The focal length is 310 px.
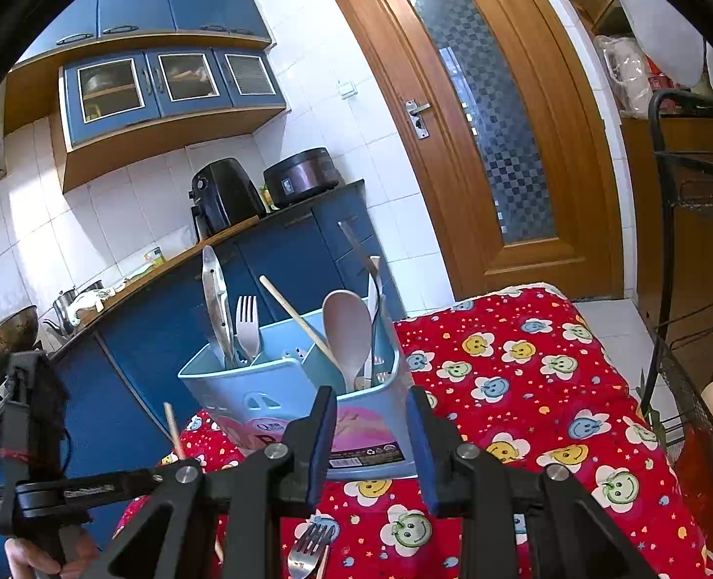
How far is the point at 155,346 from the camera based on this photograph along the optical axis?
582mm

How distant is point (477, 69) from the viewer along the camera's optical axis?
913 millimetres

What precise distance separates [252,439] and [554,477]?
0.24 metres

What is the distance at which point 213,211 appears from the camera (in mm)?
994

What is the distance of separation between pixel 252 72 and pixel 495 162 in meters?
1.22

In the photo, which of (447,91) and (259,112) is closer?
(447,91)

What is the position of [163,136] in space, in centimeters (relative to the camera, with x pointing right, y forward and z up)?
(-77.3, 92.6, 63.6)

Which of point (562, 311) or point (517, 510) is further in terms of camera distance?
point (562, 311)

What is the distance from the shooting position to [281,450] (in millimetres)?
74

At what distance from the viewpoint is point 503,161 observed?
41.74 inches

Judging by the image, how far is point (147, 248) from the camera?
1.01 m

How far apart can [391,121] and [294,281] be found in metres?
0.83

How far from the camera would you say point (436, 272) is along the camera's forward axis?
1.46m

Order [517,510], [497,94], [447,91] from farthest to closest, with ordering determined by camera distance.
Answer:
[447,91] → [497,94] → [517,510]

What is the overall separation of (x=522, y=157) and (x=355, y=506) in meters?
1.28

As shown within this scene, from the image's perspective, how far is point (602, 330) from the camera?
0.93m

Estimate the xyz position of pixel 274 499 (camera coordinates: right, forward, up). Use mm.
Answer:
(-21, 60, -51)

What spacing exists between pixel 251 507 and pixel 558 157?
1.34 m

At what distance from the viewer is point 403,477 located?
20.6 cm

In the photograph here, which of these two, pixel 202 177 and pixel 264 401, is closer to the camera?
pixel 264 401

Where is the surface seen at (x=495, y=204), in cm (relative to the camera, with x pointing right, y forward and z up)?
(58.2, 115.7, 37.1)

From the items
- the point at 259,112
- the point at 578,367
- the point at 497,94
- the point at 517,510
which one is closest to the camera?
the point at 517,510

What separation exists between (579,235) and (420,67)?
96.8 centimetres
